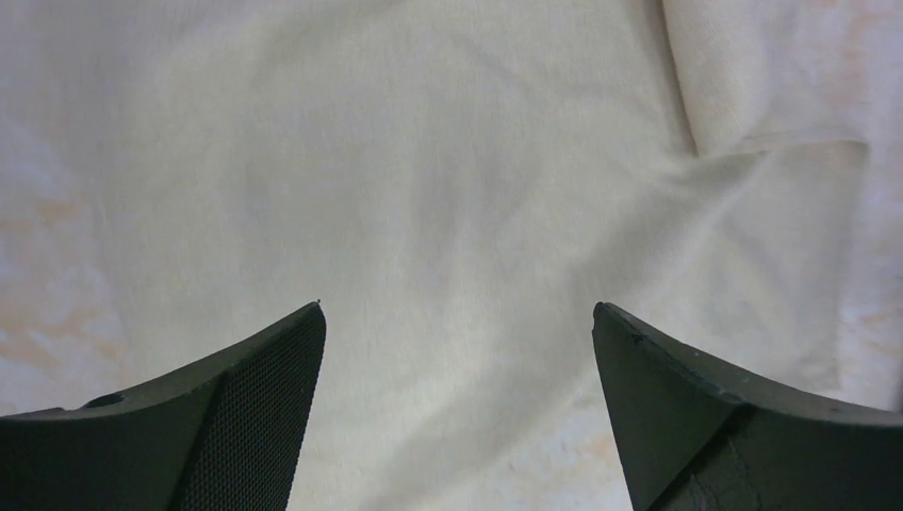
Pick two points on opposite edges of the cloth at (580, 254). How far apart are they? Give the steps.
Actual size ≈ 50.4 cm
Edges: (99, 254), (843, 254)
Size in pixels = 843 − 99 = 744 px
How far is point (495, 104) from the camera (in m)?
0.275
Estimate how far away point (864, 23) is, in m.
0.336
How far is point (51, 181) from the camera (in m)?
0.224
